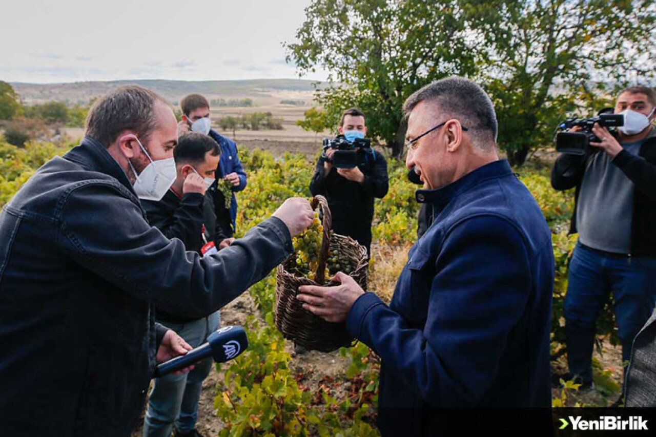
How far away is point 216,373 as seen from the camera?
12.8 feet

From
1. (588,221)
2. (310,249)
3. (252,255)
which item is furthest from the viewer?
(588,221)

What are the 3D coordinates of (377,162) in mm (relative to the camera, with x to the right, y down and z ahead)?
(565, -631, 4438)

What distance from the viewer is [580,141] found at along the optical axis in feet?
11.2

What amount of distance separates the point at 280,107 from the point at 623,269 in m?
75.3

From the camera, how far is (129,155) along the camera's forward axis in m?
1.73

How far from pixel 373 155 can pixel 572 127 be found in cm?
192

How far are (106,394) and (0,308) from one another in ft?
1.65

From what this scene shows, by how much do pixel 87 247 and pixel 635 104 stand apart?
4210mm

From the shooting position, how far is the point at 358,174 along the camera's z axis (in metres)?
4.14

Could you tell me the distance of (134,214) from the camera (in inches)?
59.4

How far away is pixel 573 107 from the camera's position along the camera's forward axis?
1400 cm

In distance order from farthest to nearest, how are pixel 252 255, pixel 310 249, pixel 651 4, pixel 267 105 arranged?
pixel 267 105 → pixel 651 4 → pixel 310 249 → pixel 252 255

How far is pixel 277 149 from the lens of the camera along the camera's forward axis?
23031 millimetres

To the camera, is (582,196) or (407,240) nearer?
(582,196)

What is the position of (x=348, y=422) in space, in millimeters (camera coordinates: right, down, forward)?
(167, 1638, 3152)

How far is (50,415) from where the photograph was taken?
4.84 ft

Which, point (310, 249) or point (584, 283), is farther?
point (584, 283)

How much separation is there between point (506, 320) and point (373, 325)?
525mm

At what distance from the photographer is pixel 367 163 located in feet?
14.4

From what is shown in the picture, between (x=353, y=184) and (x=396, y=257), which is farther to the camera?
(x=396, y=257)

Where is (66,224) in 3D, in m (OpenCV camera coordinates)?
(-0.92, 0.02, 1.39)

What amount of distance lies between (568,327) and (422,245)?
2.83 metres
